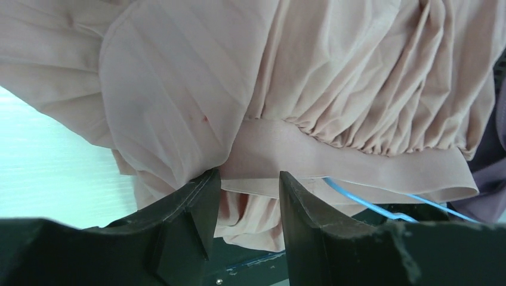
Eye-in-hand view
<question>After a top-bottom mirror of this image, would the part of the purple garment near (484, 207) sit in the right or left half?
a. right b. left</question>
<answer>a</answer>
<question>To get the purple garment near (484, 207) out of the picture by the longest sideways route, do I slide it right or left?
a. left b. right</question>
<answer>a</answer>
